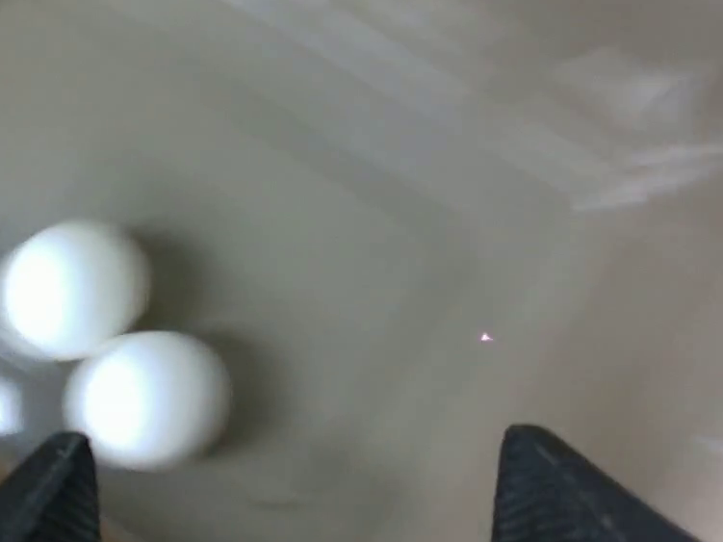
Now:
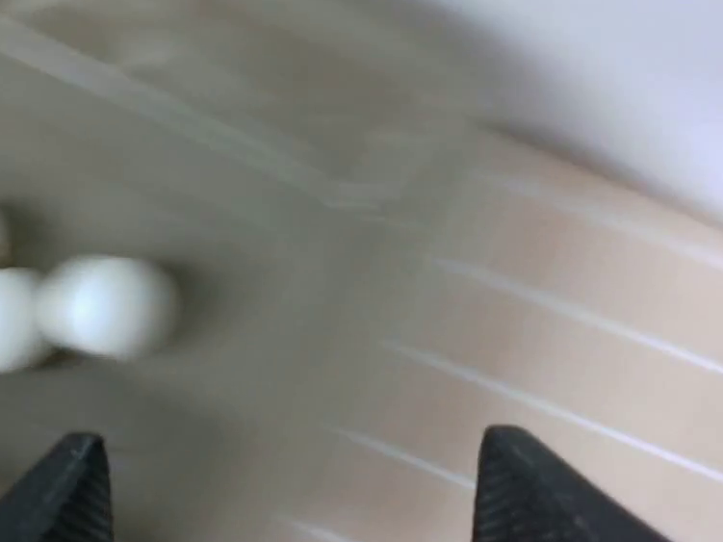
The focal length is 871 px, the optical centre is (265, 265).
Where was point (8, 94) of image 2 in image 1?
[149, 12]
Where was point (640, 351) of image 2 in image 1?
out of view
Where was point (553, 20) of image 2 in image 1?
out of view
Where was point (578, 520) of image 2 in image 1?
on the gripper
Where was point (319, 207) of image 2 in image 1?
[560, 197]
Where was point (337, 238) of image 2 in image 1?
[582, 242]
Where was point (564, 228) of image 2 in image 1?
out of view
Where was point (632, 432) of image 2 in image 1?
out of view
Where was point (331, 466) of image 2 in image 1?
out of view
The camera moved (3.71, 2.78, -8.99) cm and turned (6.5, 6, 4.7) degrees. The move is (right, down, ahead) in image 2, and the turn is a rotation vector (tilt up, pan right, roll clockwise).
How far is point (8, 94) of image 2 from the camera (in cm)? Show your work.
In image 1: (149, 12)
Lens distortion: small
Corrected for the turn = (149, 12) rotated by (-6.5, -6, -4.7) degrees = (42, 126)
Shift in x = 42 - 8 = 34 px
Pixels from centre = 42 - 265 = -223 px
Depth = (focal length * move right - pixels from centre * move ahead) / shift = (871 * 3.71 - (-223) * (-8.99)) / 34 = (3231.41 - 2004.77) / 34 = 1226.64 / 34 = 36.1 cm
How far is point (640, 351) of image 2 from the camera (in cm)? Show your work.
In image 1: out of view, so can't triangulate
Estimated depth ≈ 34.8 cm
